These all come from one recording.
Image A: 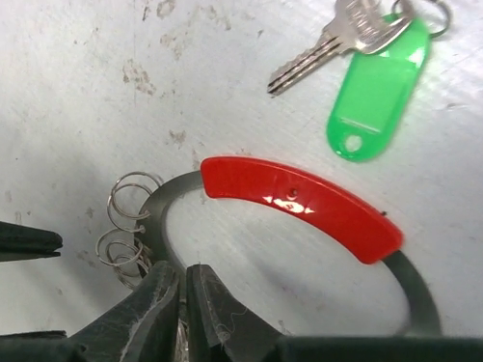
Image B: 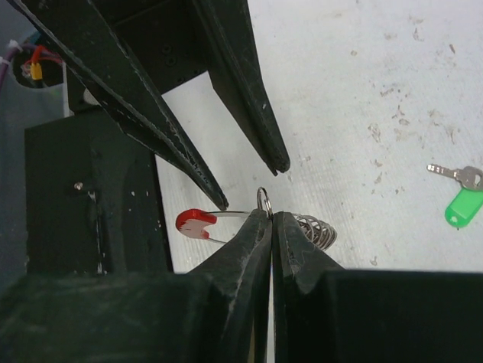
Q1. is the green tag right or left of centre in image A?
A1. Right

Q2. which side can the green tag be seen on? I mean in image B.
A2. Right

